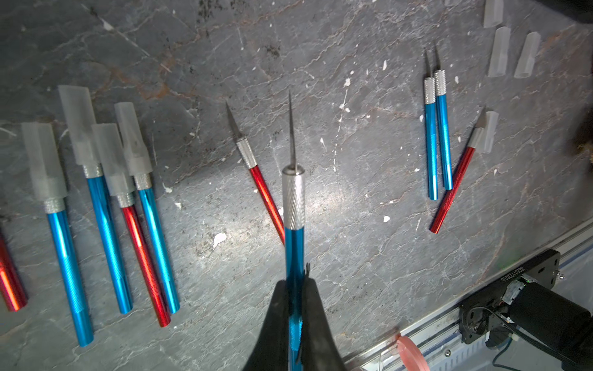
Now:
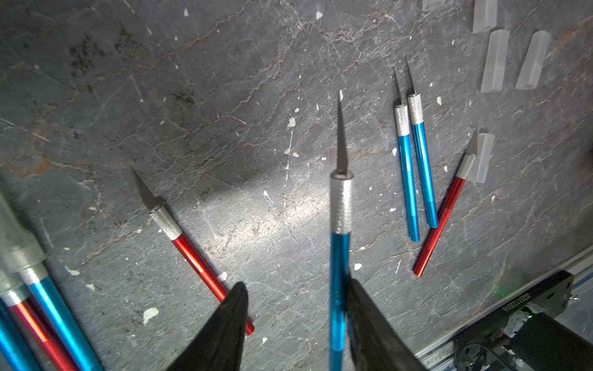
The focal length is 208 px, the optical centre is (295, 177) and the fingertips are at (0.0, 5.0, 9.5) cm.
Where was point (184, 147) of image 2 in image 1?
[267, 91]
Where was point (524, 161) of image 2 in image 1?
[519, 141]
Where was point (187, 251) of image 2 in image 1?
[259, 182]
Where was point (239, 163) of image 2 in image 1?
[305, 111]
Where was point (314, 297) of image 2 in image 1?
[350, 243]
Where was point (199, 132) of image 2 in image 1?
[279, 80]
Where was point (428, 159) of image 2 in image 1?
[447, 127]
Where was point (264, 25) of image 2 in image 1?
[335, 1]
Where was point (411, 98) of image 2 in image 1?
[437, 73]
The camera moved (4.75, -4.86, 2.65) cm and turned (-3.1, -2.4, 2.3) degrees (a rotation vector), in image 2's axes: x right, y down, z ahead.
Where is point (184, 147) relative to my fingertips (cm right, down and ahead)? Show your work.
Match in image 1: (267, 91)
Lens distortion: small
Without the rotation = (267, 91) rotated by (3.1, 2.4, -2.3) degrees = (272, 79)
Disparity in x = 272 - 184 = 88 px
Pixels from centre = 272 - 295 = -23 px
Depth = (focal length × move right - pixels from centre × move ahead) / disparity = (208 × 4.75 - (-23) × 2.65) / 88 = (988 - (-60.95)) / 88 = 1048.95 / 88 = 11.9 cm
Right of the camera = (x - centre x) × depth / focal length = (184 - 295) × 11.9 / 208 = -6.4 cm
Down from the camera = (y - centre y) × depth / focal length = (147 - 177) × 11.9 / 208 = -1.7 cm
Offset = (right, down, depth) - fingertips = (-6.4, -1.7, 11.9) - (0.0, 5.0, 9.5) = (-6.4, -6.7, 2.4) cm
Would closing now pinch that exact spot? no
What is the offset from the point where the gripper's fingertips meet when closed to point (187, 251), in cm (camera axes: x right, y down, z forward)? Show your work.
Match in image 1: (259, 182)
Lens distortion: small
Without the rotation = (259, 182) rotated by (3.1, 2.4, -2.3) degrees = (268, 172)
Disparity in x = 268 - 187 = 81 px
Pixels from centre = 268 - 295 = -27 px
Depth = (focal length × move right - pixels from centre × move ahead) / disparity = (208 × 4.75 - (-27) × 2.65) / 81 = (988 - (-71.55)) / 81 = 1059.55 / 81 = 13.1 cm
Right of the camera ≈ -6.8 cm
Down from the camera ≈ 4.4 cm
Offset = (right, down, depth) - fingertips = (-6.8, 4.4, 13.1) - (0.0, 5.0, 9.5) = (-6.8, -0.6, 3.6) cm
Would closing now pinch that exact spot? no
